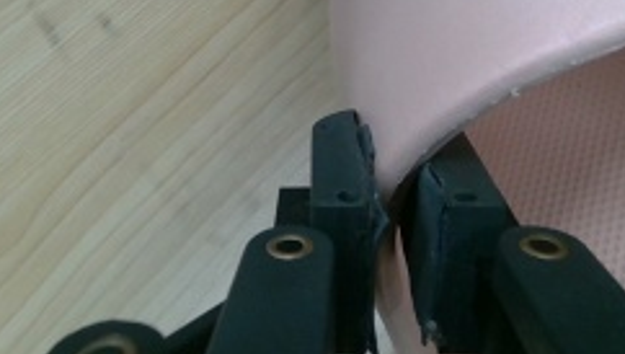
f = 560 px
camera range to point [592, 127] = 138mm
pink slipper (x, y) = [574, 11]
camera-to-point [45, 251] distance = 199mm
